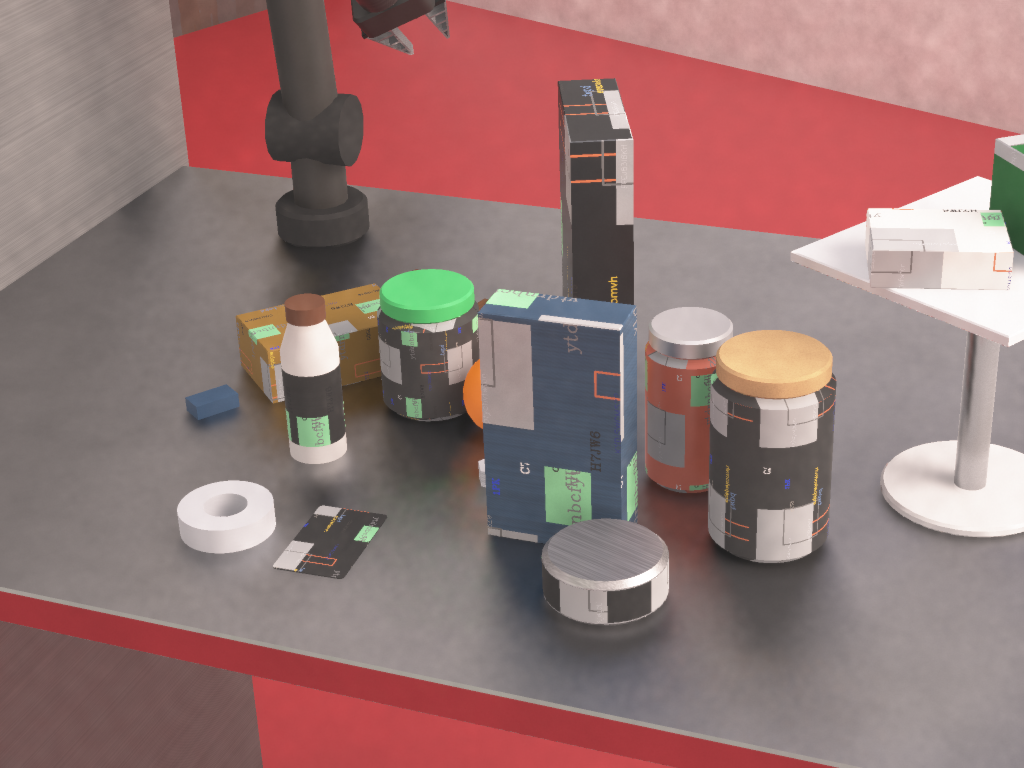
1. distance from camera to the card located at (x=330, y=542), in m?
1.31 meters
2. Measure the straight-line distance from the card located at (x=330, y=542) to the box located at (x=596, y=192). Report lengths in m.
0.35 meters
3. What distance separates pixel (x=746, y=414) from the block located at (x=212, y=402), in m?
0.48 meters
